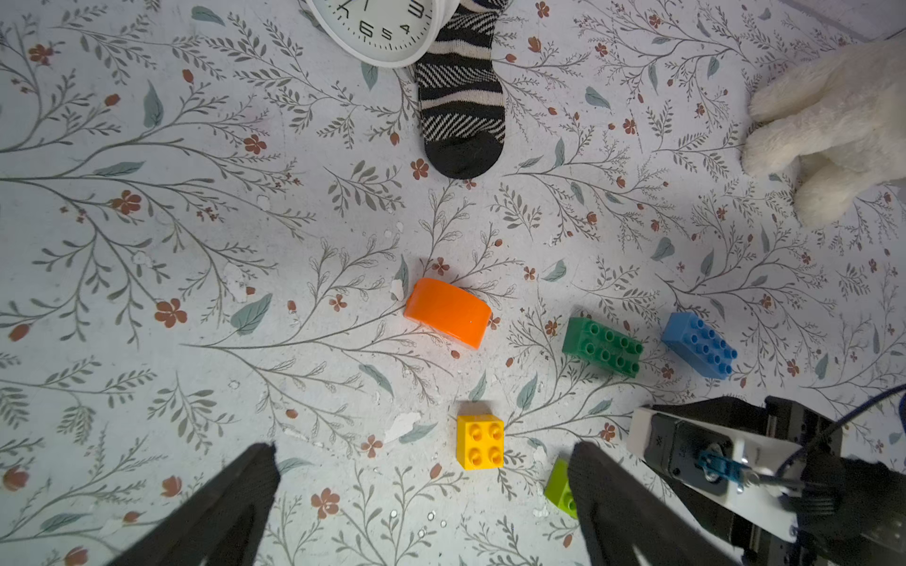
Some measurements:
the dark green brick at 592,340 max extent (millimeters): 69
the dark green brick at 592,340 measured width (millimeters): 33
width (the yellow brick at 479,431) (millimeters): 36
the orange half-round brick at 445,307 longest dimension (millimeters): 60
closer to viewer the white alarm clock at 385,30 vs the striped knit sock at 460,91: white alarm clock
